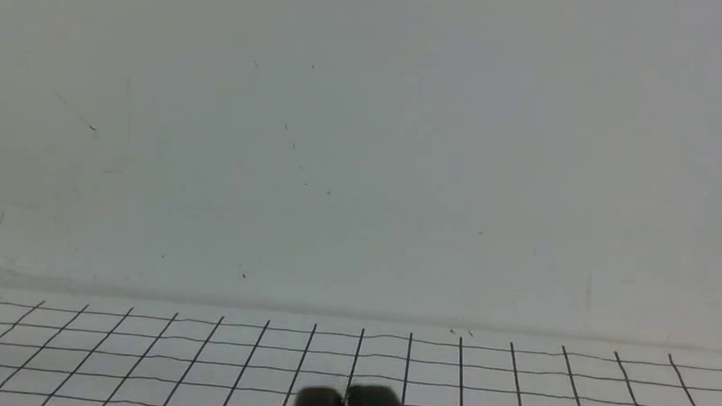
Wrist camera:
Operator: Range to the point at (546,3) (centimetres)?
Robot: approx. 72.0 centimetres
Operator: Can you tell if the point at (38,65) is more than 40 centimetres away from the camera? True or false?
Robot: true
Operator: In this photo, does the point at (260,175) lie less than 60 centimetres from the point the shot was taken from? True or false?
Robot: false
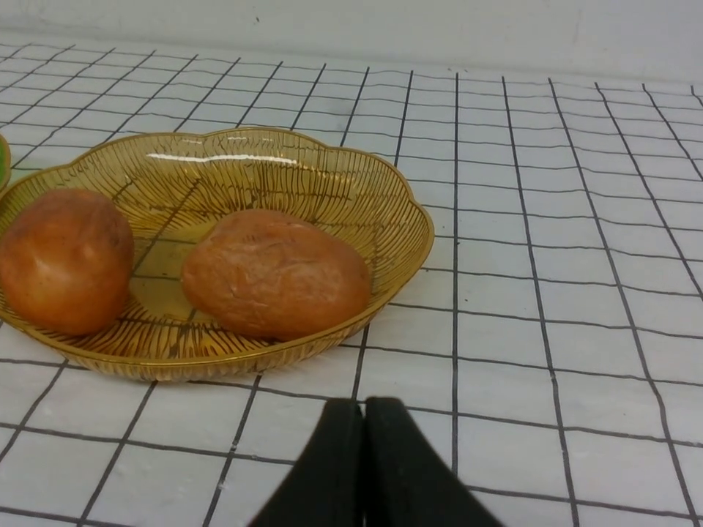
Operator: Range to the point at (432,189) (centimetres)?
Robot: approx. 49.8 centimetres
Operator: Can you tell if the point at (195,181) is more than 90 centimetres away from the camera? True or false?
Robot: false
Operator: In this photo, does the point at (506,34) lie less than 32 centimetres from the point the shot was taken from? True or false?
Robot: false
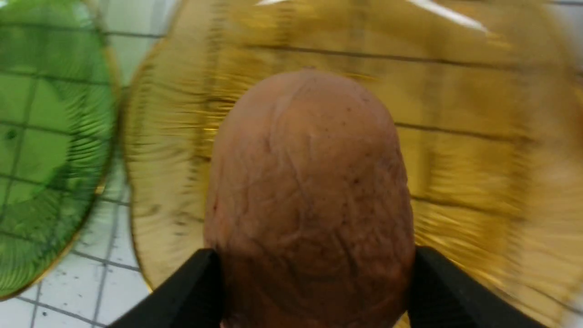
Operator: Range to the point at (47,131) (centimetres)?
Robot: approx. 30.0 centimetres
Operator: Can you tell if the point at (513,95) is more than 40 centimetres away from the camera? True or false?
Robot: false
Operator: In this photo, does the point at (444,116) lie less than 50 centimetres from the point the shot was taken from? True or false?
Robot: true
